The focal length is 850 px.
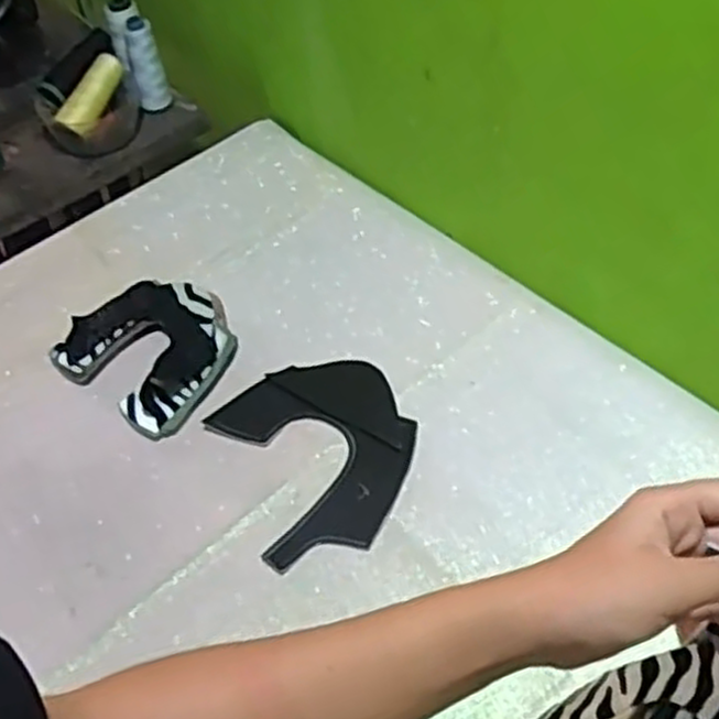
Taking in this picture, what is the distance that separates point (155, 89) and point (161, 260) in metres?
0.288

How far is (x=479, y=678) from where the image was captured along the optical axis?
37.4 centimetres

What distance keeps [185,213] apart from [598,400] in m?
0.493

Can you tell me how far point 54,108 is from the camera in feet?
3.289

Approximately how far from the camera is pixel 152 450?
742 millimetres

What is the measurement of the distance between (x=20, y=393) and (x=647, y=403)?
56.6 centimetres

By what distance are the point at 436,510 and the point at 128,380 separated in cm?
30.7

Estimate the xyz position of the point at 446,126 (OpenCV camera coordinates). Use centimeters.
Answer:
(8.5, -22.9, 84.0)

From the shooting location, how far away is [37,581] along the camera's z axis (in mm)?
668

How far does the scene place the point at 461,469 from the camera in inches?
27.99

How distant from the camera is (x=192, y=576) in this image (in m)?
0.654

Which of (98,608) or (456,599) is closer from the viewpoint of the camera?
(456,599)

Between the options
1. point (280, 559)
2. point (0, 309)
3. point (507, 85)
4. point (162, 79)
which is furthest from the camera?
point (162, 79)

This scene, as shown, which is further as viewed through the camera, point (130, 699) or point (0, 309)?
point (0, 309)

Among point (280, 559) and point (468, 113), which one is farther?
point (468, 113)

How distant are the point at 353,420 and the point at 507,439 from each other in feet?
0.436

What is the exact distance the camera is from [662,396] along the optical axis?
74.1 centimetres

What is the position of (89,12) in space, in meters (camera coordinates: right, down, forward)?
(-0.406, -0.522, 1.272)

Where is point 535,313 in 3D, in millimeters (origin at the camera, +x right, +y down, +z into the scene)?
(169, -44, 822)

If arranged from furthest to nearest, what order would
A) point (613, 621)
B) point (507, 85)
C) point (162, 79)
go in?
1. point (162, 79)
2. point (507, 85)
3. point (613, 621)

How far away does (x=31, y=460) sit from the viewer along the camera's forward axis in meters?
0.736

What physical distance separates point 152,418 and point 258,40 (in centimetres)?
69.5

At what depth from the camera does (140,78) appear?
1.050m
